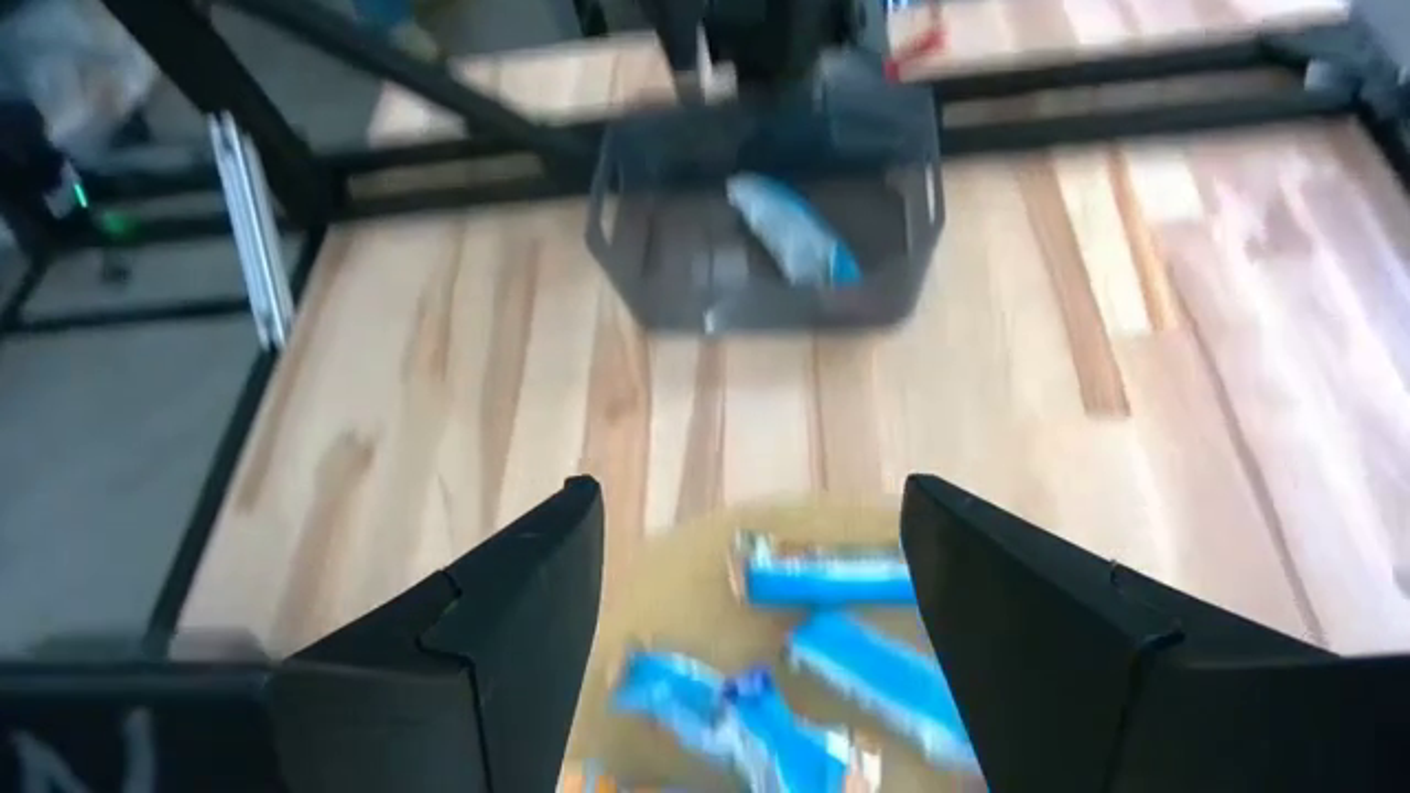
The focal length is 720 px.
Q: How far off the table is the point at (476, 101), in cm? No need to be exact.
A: approximately 9cm
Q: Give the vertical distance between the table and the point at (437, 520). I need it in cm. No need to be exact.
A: approximately 0cm
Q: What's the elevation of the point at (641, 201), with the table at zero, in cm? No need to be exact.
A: approximately 2cm
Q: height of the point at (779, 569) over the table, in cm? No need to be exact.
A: approximately 3cm
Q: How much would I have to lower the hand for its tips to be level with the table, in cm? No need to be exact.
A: approximately 26cm
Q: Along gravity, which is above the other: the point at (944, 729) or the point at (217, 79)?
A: the point at (217, 79)
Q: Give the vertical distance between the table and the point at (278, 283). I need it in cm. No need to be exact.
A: approximately 2cm
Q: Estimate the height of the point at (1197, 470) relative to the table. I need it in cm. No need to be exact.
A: approximately 0cm
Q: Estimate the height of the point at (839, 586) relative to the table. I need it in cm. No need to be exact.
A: approximately 3cm
